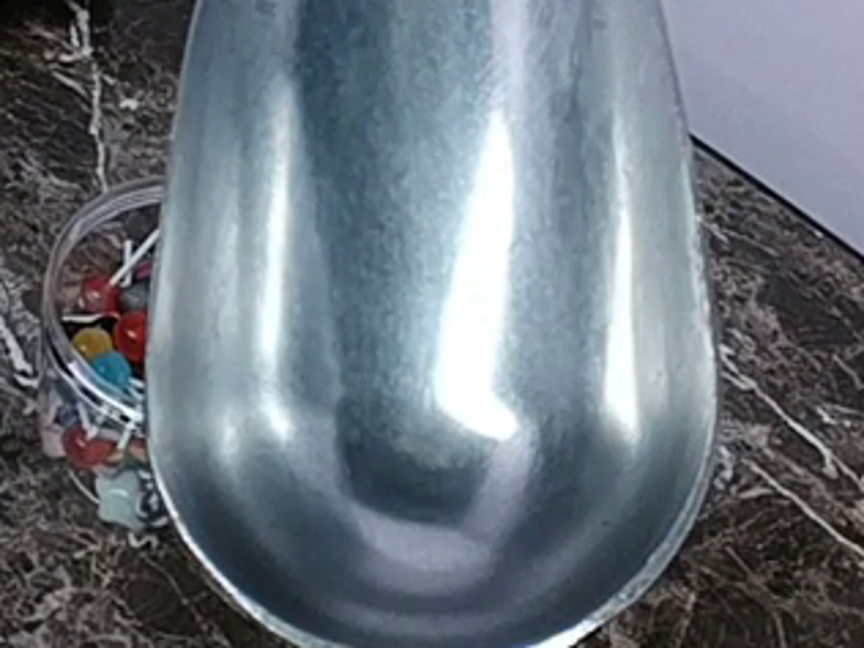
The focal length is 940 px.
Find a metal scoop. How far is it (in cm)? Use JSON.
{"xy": [430, 348], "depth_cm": 10.7}
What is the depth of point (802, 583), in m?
0.396
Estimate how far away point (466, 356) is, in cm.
10.6
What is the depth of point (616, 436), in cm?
10.2
